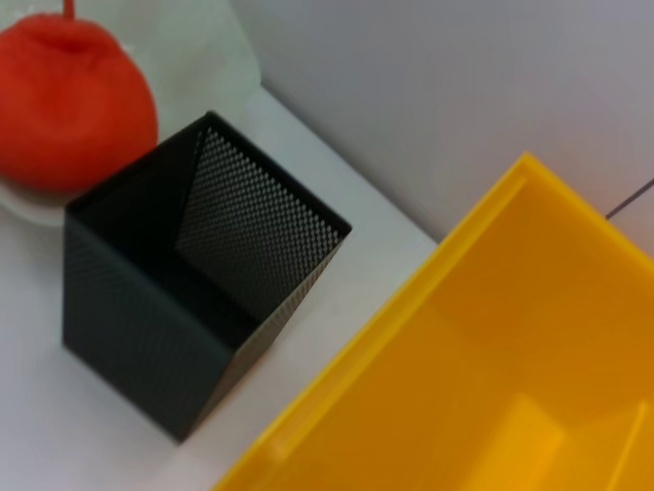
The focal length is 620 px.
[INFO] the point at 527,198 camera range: 28.9 cm
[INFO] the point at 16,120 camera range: 26.6 cm
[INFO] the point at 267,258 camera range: 27.7 cm
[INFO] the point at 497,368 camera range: 35.2 cm
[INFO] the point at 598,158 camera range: 31.4 cm
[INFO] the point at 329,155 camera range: 40.1 cm
